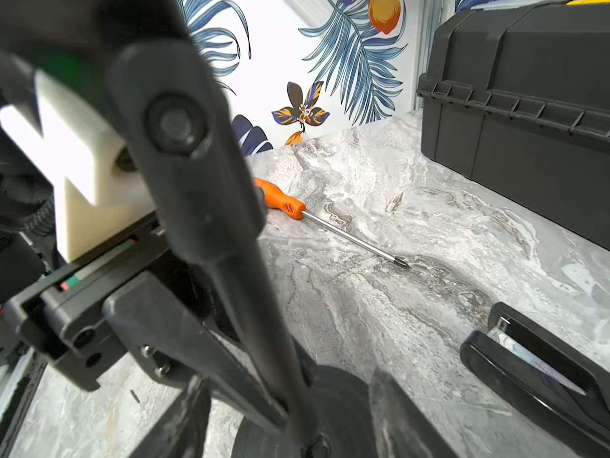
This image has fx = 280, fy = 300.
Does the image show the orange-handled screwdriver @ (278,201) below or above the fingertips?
Above
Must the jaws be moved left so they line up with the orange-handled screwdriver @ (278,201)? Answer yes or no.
Yes
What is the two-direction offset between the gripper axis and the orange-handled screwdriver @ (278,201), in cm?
2.3 to the left; 5.4 down
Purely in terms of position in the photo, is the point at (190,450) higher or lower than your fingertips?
Lower
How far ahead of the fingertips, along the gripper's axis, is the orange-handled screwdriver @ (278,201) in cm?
30.7
